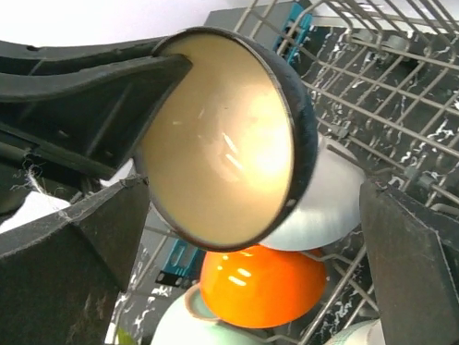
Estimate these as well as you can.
Does the white bowl seen at column 324, row 217 lie left or right of the jaws?
Answer:
The white bowl seen at column 324, row 217? right.
Suppose you drive the end effector forward by 0.84 in. Would you still come up short of the orange bowl seen at column 261, row 282?
Answer:
yes
How much farther forward along the gripper's pointing direction is the white bowl seen at column 324, row 217 than the fingertips?
Answer:
2.7 in along the approach axis.
